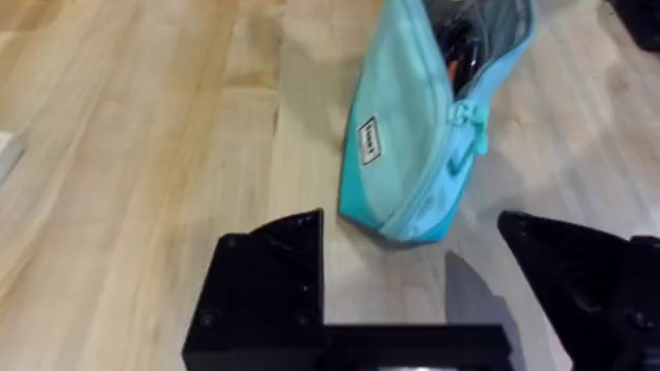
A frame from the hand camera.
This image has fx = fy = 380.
how much deeper in the frame is the point at (240, 108) than the point at (396, 318)
Answer: 2.8 in.
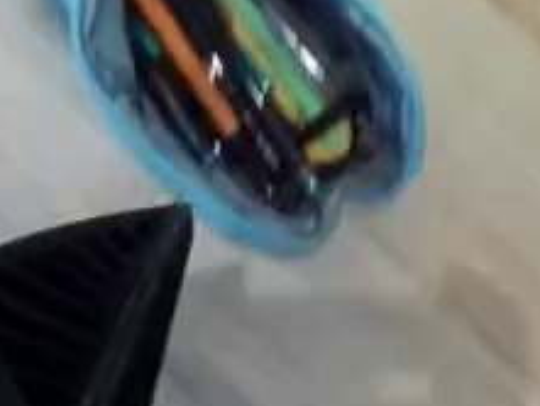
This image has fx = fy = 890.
how much deeper in the frame is the point at (306, 397) than the point at (118, 40)
Answer: 2.7 in.
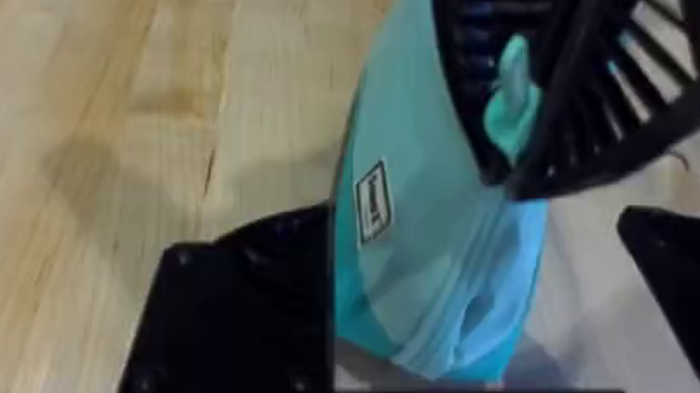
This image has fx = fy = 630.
how much deeper in the frame is the bag at (438, 250) than the point at (464, 37)
Answer: 2.0 in.
